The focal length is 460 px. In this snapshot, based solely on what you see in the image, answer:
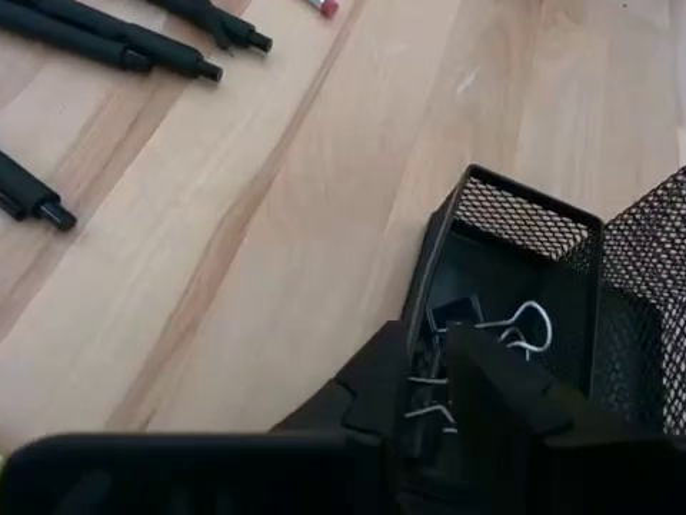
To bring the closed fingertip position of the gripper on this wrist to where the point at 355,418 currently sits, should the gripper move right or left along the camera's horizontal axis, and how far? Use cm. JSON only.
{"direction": "left", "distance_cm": 1.8}

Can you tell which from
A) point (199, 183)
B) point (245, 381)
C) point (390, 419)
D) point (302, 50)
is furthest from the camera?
point (302, 50)

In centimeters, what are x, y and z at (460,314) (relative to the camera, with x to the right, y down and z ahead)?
(4.3, 2.0, 16.5)

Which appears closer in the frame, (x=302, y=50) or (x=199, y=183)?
(x=199, y=183)

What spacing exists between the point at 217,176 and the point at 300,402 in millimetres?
88

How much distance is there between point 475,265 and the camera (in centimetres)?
18.0

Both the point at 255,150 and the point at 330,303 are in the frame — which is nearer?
the point at 330,303

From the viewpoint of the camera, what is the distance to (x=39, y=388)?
0.136m

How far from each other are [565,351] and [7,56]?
0.753 ft

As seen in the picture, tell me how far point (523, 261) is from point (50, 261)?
169mm

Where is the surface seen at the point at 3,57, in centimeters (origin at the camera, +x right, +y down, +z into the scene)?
(-12.4, -7.3, 18.0)

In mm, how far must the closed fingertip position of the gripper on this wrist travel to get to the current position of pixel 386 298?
62

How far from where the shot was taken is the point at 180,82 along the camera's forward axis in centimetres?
19.3

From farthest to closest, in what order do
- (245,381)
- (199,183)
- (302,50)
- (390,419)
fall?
1. (302,50)
2. (199,183)
3. (245,381)
4. (390,419)

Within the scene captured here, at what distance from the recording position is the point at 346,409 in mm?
64

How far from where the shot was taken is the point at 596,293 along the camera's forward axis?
0.509ft

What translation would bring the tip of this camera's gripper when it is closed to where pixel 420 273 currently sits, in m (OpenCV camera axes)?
(0.009, -0.013, 0.056)

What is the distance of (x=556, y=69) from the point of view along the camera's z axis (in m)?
0.252

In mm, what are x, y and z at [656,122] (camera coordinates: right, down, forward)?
(179, -77, 250)

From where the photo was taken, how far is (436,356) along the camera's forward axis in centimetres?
15.7

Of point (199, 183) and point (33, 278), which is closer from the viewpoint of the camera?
point (33, 278)

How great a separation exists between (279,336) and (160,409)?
0.041 meters

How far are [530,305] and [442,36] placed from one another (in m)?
0.153

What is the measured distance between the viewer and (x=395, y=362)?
0.080 meters

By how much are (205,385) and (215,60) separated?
0.445ft

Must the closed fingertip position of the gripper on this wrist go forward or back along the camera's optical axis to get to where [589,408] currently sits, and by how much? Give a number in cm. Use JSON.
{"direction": "back", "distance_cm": 4.7}

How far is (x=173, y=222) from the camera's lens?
16.6cm
